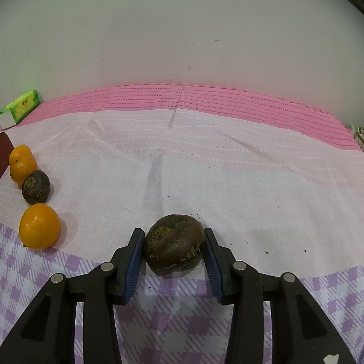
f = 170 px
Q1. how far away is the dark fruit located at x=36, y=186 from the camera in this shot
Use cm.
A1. Roughly 12.3cm.

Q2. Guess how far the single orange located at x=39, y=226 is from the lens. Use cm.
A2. Close to 9.0cm.

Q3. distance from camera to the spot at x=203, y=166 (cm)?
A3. The camera is 17.1cm from the spot at x=203, y=166.

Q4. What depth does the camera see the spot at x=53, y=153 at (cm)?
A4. 18.7cm or so.

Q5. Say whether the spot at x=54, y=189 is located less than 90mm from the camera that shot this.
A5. No

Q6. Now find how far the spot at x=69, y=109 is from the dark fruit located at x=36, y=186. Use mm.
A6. approx 258mm

